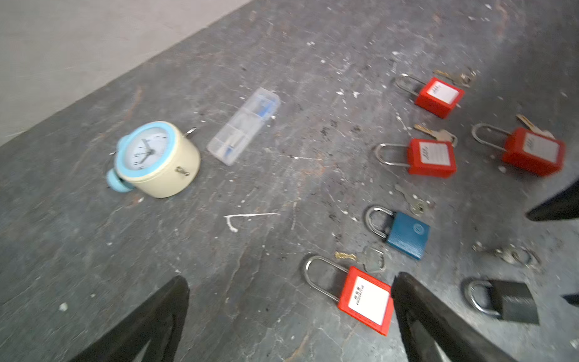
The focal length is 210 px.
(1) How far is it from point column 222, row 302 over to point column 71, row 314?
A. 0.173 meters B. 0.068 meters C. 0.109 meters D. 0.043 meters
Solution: A
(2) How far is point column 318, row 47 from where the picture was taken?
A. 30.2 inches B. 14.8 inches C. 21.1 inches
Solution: B
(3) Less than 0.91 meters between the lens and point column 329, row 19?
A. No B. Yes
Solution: B
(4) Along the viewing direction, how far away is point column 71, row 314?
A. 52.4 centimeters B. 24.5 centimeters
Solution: B
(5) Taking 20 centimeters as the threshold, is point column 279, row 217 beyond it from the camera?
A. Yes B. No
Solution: A
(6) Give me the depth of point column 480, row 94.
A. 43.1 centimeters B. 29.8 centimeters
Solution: B
